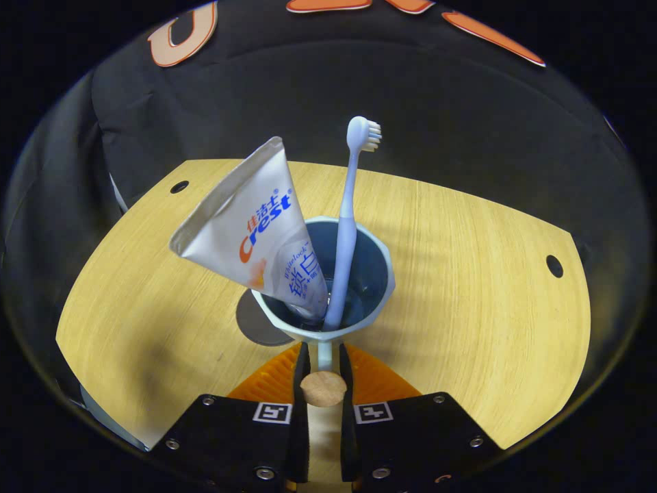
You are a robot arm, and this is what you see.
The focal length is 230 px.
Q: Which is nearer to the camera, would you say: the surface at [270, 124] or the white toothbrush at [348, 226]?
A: white toothbrush at [348, 226]
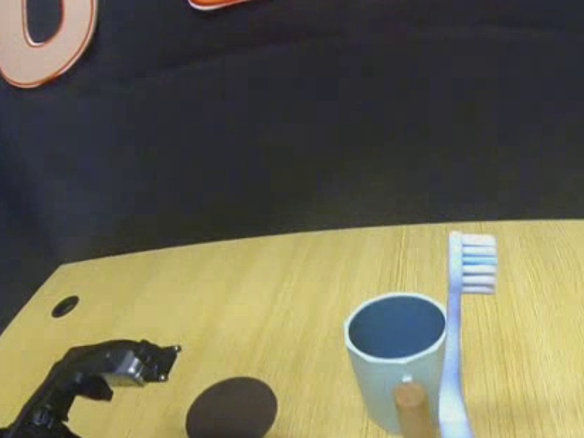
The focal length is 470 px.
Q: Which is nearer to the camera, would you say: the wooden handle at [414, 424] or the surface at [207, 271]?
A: wooden handle at [414, 424]
